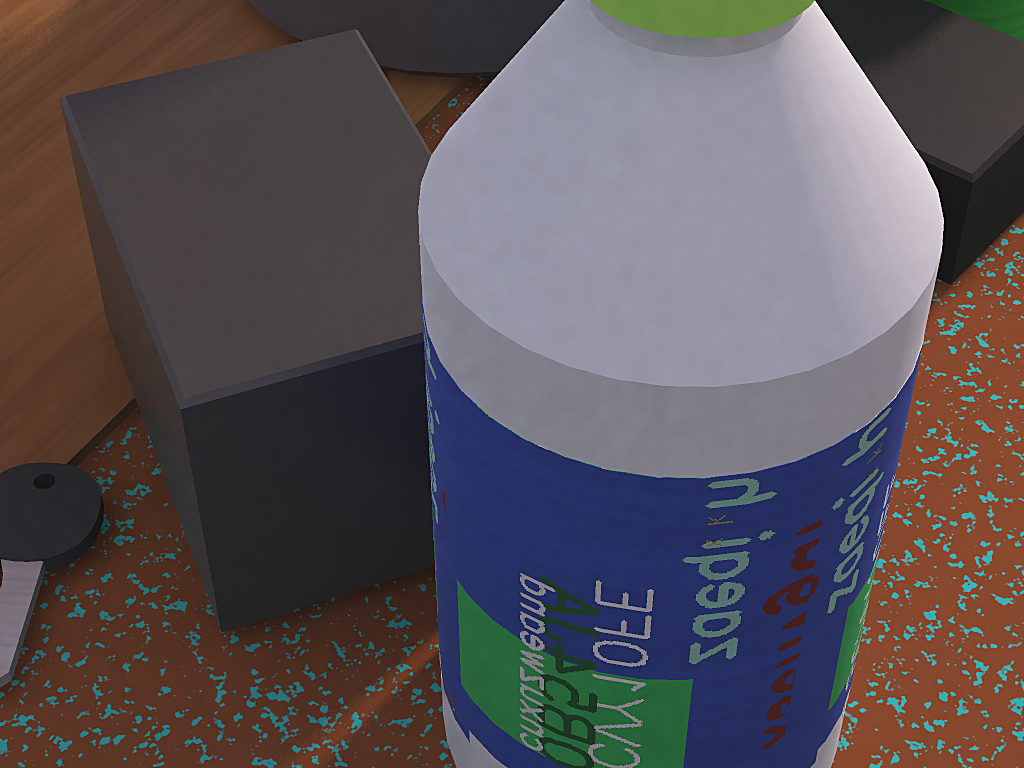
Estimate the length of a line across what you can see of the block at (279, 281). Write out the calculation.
Physical size ≈ 10.2 cm
Opposite edges: (228, 58), (350, 591)
Apparent size = √((350 − 228)² + (591 − 58)²) = 547 px
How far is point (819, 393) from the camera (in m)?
0.228
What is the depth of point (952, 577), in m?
0.345
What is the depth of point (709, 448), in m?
0.230
